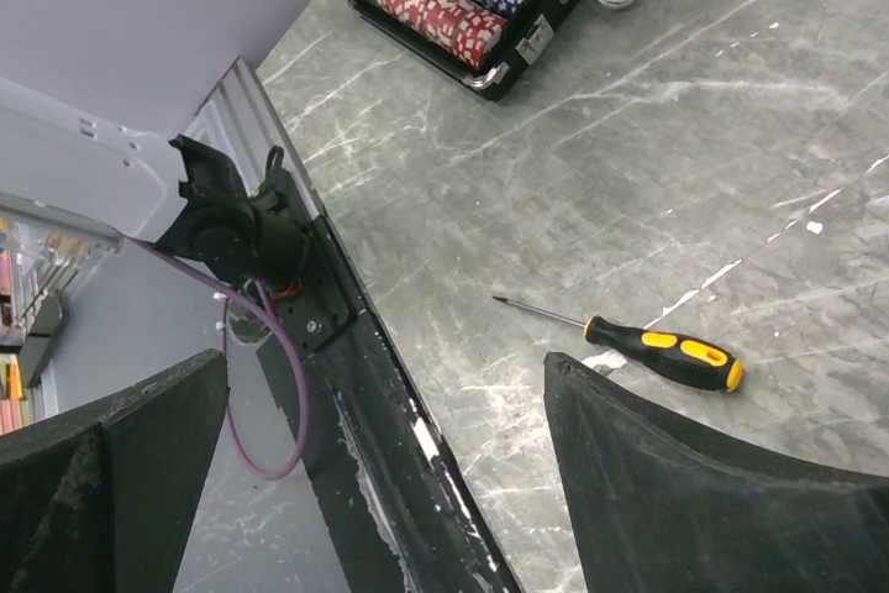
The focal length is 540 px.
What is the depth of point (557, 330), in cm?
35.3
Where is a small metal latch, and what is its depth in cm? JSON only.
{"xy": [534, 43], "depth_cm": 38.3}
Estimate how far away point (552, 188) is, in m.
0.377
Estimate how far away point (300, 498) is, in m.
0.445
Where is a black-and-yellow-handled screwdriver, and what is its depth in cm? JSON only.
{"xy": [683, 357], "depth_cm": 28.5}
